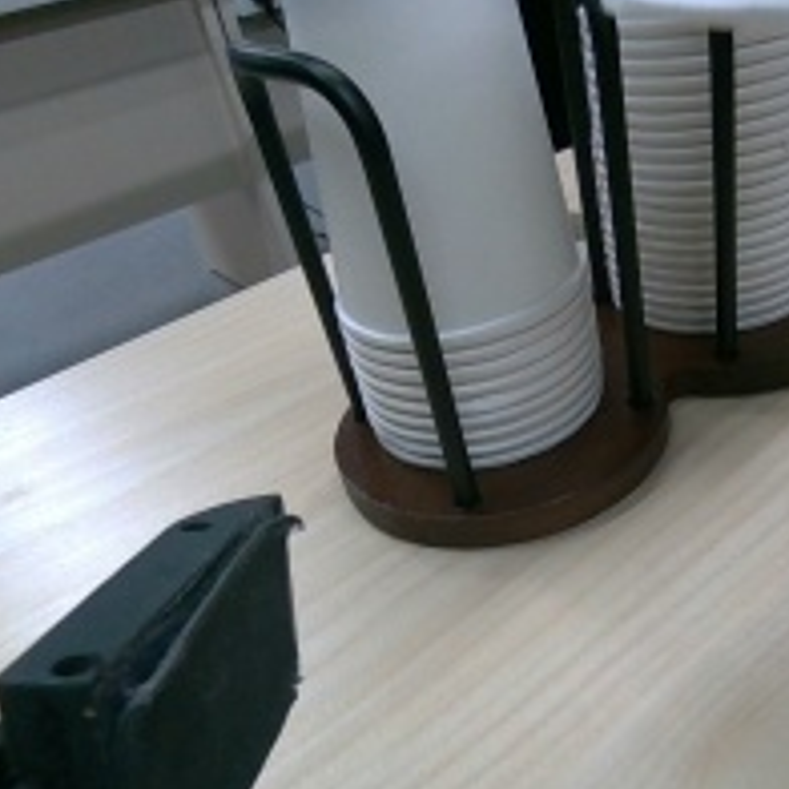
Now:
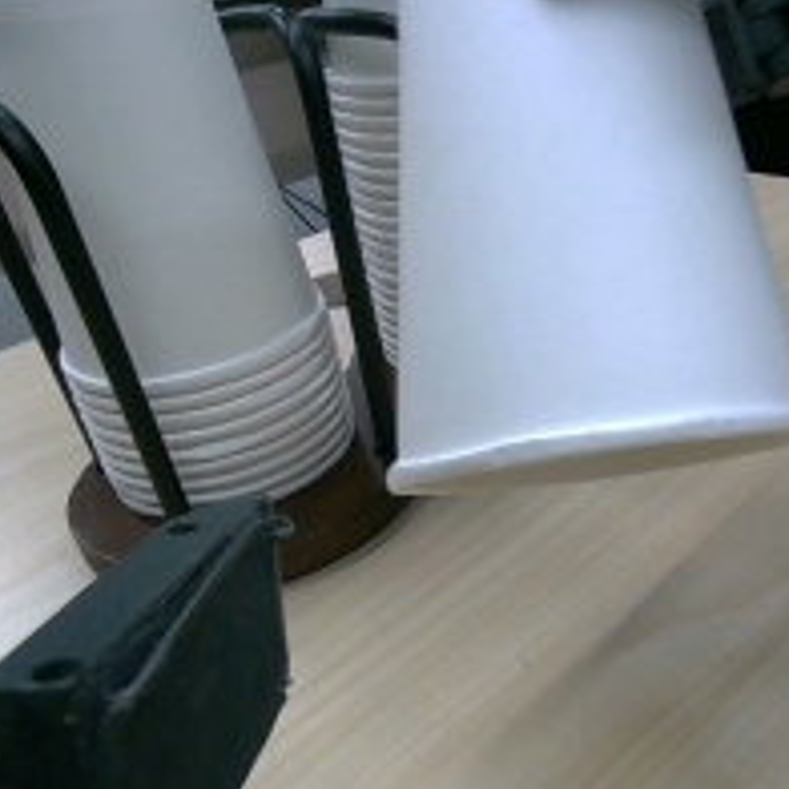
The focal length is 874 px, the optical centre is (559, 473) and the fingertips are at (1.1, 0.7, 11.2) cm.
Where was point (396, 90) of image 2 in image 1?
[665, 34]
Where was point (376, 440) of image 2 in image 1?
[631, 393]
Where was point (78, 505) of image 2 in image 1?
[345, 452]
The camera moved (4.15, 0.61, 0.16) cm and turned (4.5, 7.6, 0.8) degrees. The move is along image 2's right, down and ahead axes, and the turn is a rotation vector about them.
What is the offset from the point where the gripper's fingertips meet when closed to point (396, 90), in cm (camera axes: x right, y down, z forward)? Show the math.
Match in image 1: (665, 34)
Lens distortion: small
With the camera's turn undone = (665, 34) rotated by (-4.5, -7.6, -0.8) degrees = (541, 119)
Disparity in x = 541 - 396 = 145 px
Pixels from centre = 541 - 559 = -18 px
Depth = (focal length · move right - pixels from centre · move ahead) / disparity = (874 · 4.15 - (-18) · 0.16) / 145 = (3627.1 - (-2.88)) / 145 = 3629.98 / 145 = 25.0 cm
Right of the camera = (x - centre x) · depth / focal length = (396 - 559) · 25.0 / 874 = -4.7 cm
Down from the camera = (y - centre y) · depth / focal length = (90 - 473) · 25.0 / 874 = -11.0 cm
From the fingertips = (right, down, depth) - fingertips = (-4.7, -11.0, 25.0) - (1.1, 0.7, 11.2) = (-5.8, -11.7, 13.8) cm
If I closed now, would that point be between the fingertips? no
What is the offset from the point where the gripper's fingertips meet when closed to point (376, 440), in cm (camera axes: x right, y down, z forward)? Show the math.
Match in image 1: (631, 393)
Lens distortion: small
With the camera's turn undone = (631, 393) rotated by (-4.5, -7.6, -0.8) degrees = (514, 462)
Disparity in x = 514 - 376 = 138 px
Pixels from centre = 514 - 559 = -45 px
Depth = (focal length · move right - pixels from centre · move ahead) / disparity = (874 · 4.15 - (-45) · 0.16) / 138 = (3627.1 - (-7.2)) / 138 = 3634.3 / 138 = 26.3 cm
Right of the camera = (x - centre x) · depth / focal length = (376 - 559) · 26.3 / 874 = -5.5 cm
Down from the camera = (y - centre y) · depth / focal length = (440 - 473) · 26.3 / 874 = -1.0 cm
From the fingertips = (right, down, depth) - fingertips = (-5.5, -1.0, 26.3) - (1.1, 0.7, 11.2) = (-6.6, -1.7, 15.1) cm
If I closed now, would that point be between the fingertips? no
